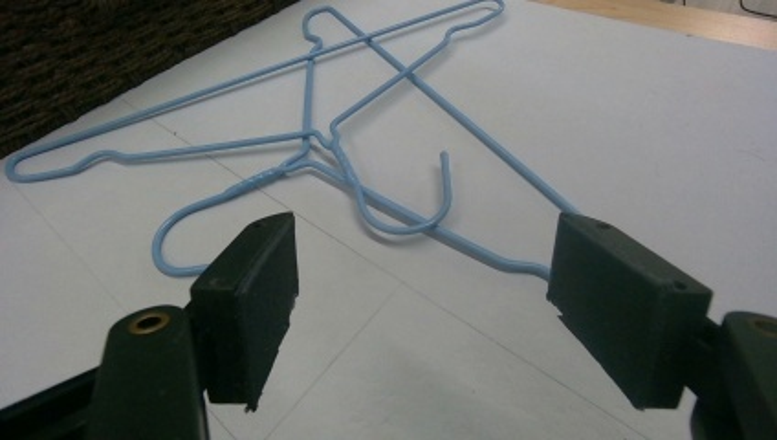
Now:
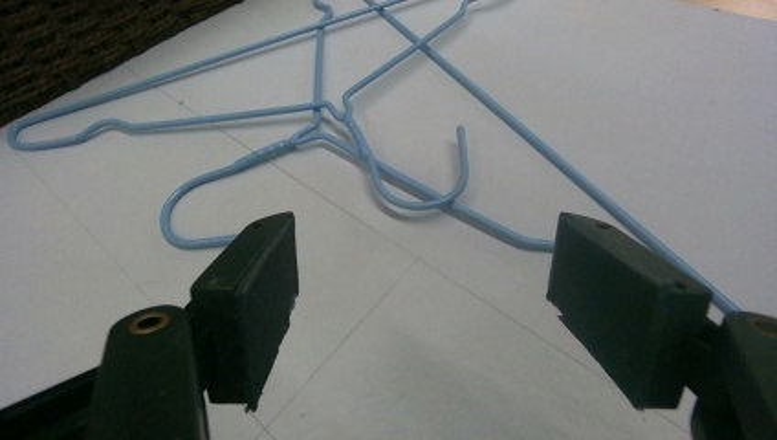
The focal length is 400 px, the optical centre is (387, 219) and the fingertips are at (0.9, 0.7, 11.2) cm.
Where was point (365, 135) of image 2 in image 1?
[352, 162]
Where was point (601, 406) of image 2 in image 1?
[584, 426]
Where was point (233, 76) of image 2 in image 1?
[226, 106]
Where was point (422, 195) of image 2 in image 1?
[407, 220]
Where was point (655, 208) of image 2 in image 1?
[635, 228]
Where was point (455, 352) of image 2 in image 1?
[439, 375]
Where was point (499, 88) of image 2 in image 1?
[482, 114]
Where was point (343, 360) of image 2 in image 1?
[329, 384]
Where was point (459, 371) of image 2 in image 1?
[442, 394]
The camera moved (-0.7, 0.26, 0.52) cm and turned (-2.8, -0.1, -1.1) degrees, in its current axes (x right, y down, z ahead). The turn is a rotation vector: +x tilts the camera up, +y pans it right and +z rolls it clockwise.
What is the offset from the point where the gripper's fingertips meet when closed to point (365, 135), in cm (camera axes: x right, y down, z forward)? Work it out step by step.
Same point in image 1: (352, 162)
Lens distortion: small, but the shift is too small to rely on once the turn is undone
Estimated depth ≈ 23.8 cm
Right of the camera = (x - centre x) × depth / focal length = (365 - 387) × 23.8 / 400 = -1.3 cm
Down from the camera = (y - centre y) × depth / focal length = (135 - 219) × 23.8 / 400 = -5.0 cm
From the fingertips = (right, down, depth) - fingertips = (-1.3, -5.0, 23.8) - (0.9, 0.7, 11.2) = (-2.2, -5.7, 12.6) cm
Between the fingers? no
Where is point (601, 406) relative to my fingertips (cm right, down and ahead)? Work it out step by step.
Same point in image 1: (584, 426)
Lens distortion: small
Without the rotation = (584, 426) rotated by (2.8, 0.1, 1.1) degrees = (576, 406)
Shift in x = 576 - 601 = -25 px
Pixels from centre = 576 - 387 = 189 px
Depth = (focal length × move right - pixels from centre × move ahead) / shift = (400 × (-0.7) - 189 × 0.52) / (-25) = (-280 - 98.28) / (-25) = -378.28 / (-25) = 15.1 cm
Right of the camera = (x - centre x) × depth / focal length = (601 - 387) × 15.1 / 400 = 8.1 cm
Down from the camera = (y - centre y) × depth / focal length = (406 - 219) × 15.1 / 400 = 7.1 cm
From the fingertips = (right, down, depth) - fingertips = (8.1, 7.1, 15.1) - (0.9, 0.7, 11.2) = (7.2, 6.4, 3.9) cm
Between the fingers? no
